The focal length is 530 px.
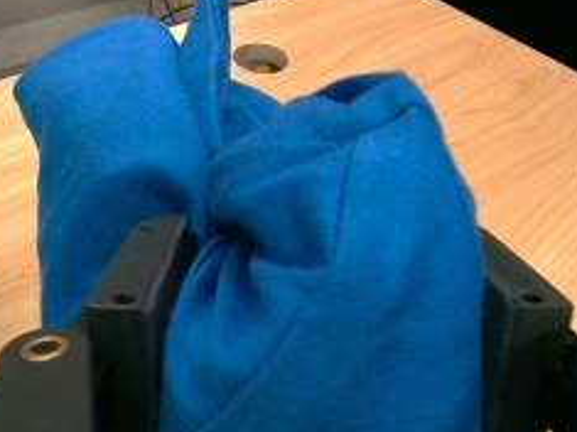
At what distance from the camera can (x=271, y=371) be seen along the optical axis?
6.5 centimetres

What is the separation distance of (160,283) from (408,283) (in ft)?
0.113

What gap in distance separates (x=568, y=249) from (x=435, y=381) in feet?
1.126

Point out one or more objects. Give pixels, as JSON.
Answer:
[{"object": "cloth", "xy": [305, 298]}]

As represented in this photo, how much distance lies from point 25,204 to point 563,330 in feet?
1.057

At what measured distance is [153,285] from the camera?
7.4 centimetres

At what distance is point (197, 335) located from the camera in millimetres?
77

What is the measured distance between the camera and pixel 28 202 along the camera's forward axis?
325 millimetres

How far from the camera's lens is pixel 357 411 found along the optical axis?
0.066m

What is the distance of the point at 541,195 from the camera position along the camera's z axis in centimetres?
40.1

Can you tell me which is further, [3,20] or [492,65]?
[3,20]

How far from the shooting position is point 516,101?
0.483 metres

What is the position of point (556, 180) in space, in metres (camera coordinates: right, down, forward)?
(0.200, -0.027, 0.416)

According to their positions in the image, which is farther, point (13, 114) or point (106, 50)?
point (13, 114)

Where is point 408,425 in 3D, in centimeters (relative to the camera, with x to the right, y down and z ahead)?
(1.5, 2.6, 6.7)

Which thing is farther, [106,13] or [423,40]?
[106,13]

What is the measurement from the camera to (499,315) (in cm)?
7.4
